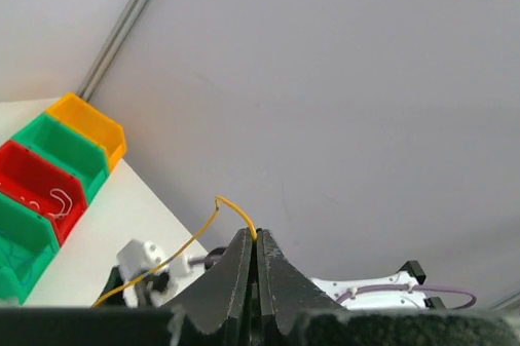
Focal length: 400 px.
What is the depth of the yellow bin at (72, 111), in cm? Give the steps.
Real size: about 18.0 cm
Edges: (61, 99), (123, 154)
Apparent size = sqrt((123 - 61)^2 + (154 - 99)^2) = 83 px
Depth = focal length * real size / apparent size = 400 * 18.0 / 83 = 86.7 cm
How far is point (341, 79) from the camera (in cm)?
82.0
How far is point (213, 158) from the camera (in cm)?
97.8
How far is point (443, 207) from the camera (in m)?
0.810
